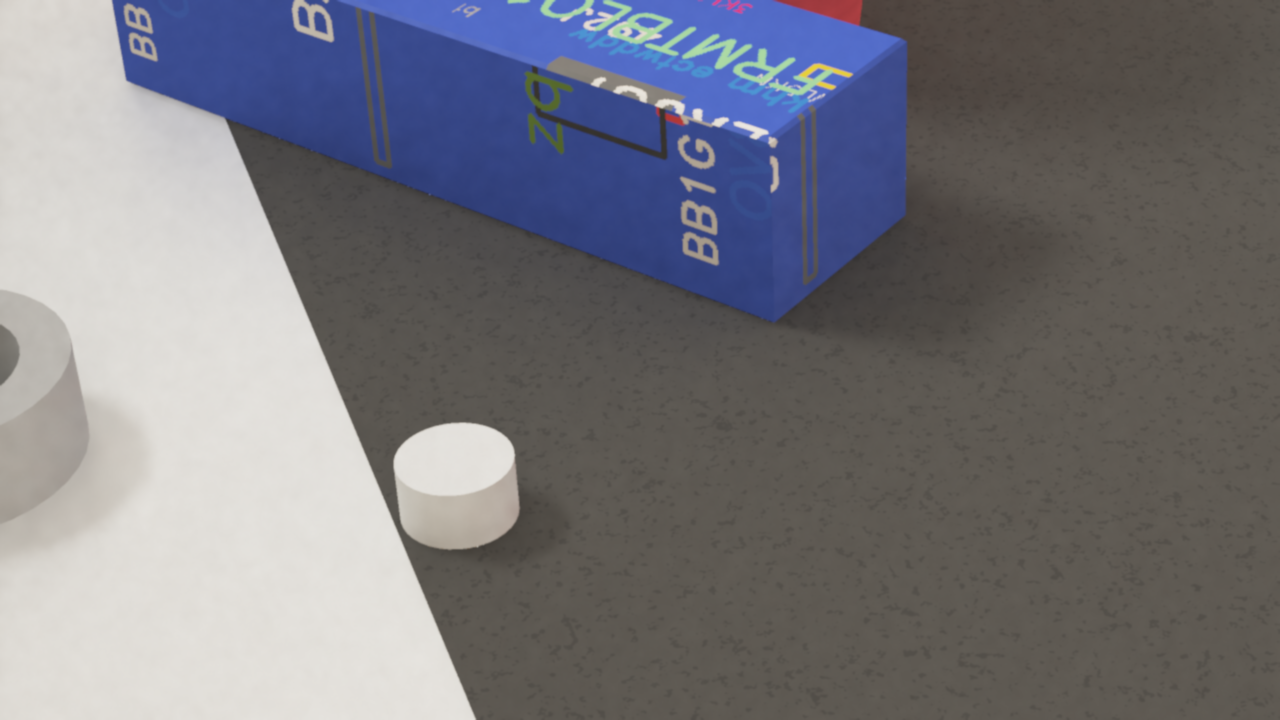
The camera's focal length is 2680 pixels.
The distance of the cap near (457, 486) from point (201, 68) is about sixteen centimetres.
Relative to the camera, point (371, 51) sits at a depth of fifty-two centimetres.
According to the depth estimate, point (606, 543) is forty-four centimetres from the camera.
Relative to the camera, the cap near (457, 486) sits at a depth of forty-four centimetres.
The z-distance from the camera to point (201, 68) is fifty-six centimetres.
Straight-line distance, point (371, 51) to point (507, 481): twelve centimetres.
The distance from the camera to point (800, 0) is fifty-five centimetres.
